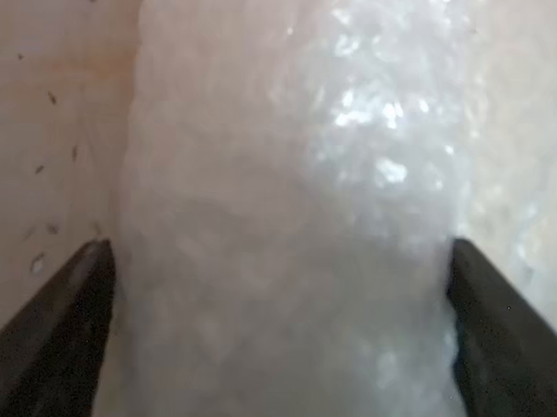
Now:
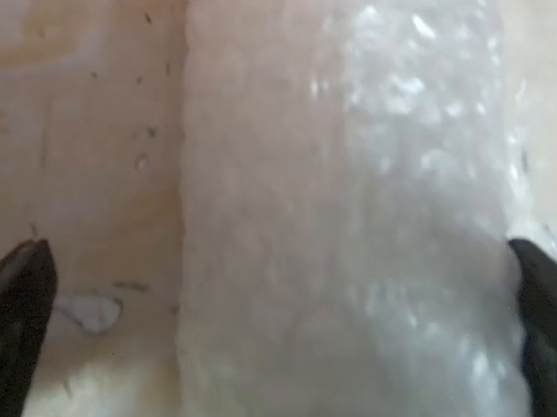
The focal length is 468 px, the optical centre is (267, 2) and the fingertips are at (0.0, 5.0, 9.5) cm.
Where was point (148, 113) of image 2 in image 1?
[48, 206]
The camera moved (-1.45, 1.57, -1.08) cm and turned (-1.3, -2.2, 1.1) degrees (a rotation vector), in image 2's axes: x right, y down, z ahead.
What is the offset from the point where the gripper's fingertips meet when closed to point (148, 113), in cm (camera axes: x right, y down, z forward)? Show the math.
In image 1: (48, 206)
Lens distortion: small
With the camera's turn undone = (48, 206) rotated by (1.3, 2.2, -1.1) degrees = (75, 194)
Shift in y = 194 − 113 = 81 px
Pixels from centre = 194 − 2 = 192 px
Depth = (focal length × move down − pixels from centre × move ahead) ÷ shift = (468 × 1.57 − 192 × (-1.08)) ÷ 81 = (734.76 − (-207.36)) ÷ 81 = 942.12 ÷ 81 = 11.6 cm
Right of the camera ≈ -3.0 cm
Down from the camera ≈ 2.6 cm
Offset = (right, down, depth) − fingertips = (-3.0, 2.6, 11.6) − (0.0, 5.0, 9.5) = (-3.0, -2.4, 2.1) cm
Is that point where the fingertips would close? no
